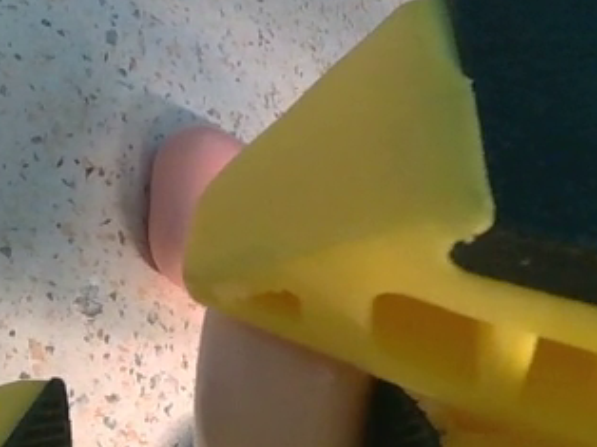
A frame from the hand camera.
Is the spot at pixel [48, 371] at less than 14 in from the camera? yes
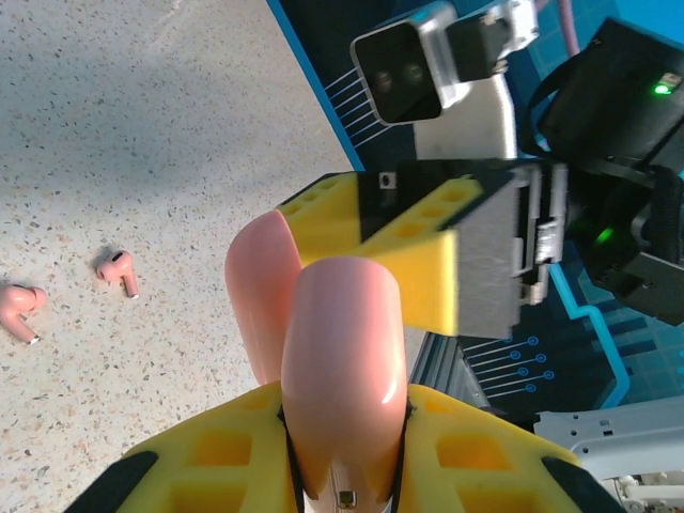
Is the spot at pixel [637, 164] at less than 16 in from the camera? yes
